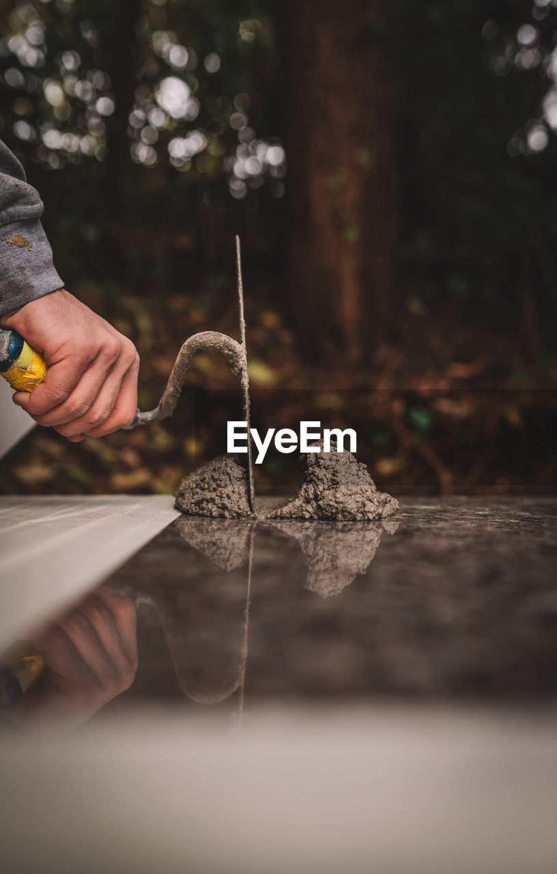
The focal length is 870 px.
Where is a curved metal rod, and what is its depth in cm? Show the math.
Position in the image: (183, 365)
Edges: (127, 427), (232, 339)
Size in the image = √((232 - 127)² + (427 - 339)²) = 137 px
Real size ≈ 9.5 cm
Distance from the camera = focal length × real size / size in the image = 870 × 9.5 / 137 = 60.3 cm
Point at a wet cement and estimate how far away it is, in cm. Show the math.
Position in the image: (312, 498)
Edges: (177, 491), (397, 502)
Size in the image = √((397 - 177)² + (502 - 491)²) = 220 px
Real size ≈ 15.5 cm
Distance from the camera = focal length × real size / size in the image = 870 × 15.5 / 220 = 61.3 cm
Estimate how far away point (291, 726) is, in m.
0.308
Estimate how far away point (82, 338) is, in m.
0.586
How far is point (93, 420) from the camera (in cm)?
61.4
